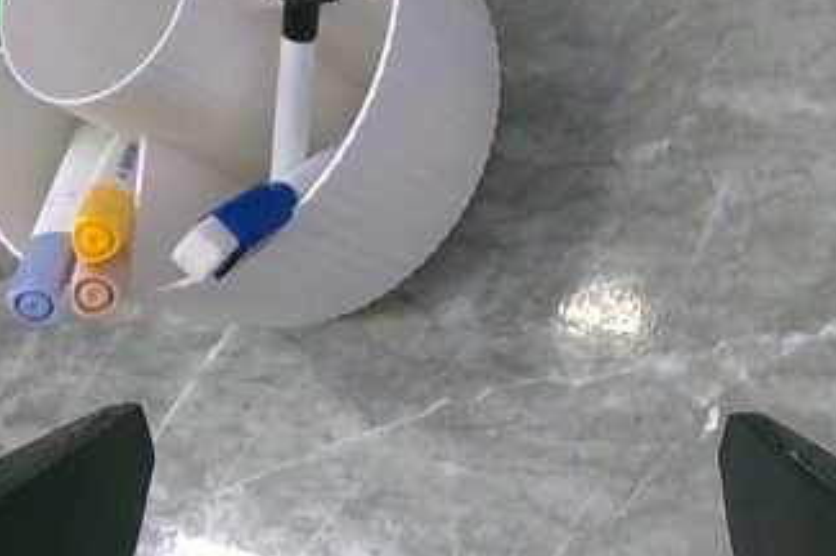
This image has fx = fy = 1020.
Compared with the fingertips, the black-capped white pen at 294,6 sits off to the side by 4 cm left.
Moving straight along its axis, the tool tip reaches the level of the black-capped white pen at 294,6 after 13 cm.
